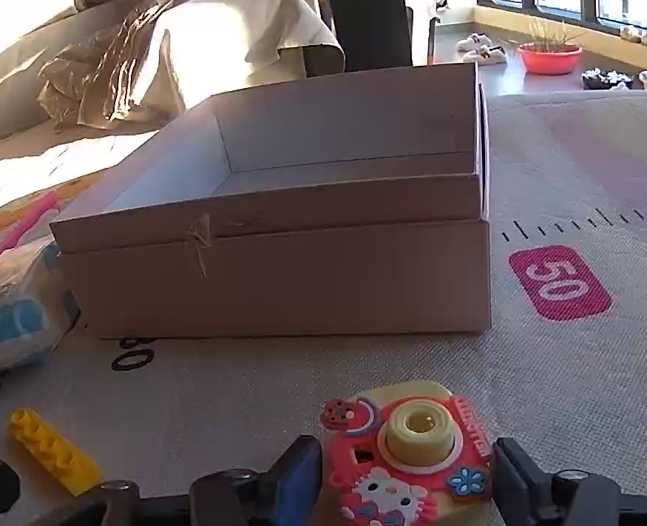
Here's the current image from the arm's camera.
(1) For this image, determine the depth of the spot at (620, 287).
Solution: 22.1 centimetres
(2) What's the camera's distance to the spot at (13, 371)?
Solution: 26.9 centimetres
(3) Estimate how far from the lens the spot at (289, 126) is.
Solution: 39.2 centimetres
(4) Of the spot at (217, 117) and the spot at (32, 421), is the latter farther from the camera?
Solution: No
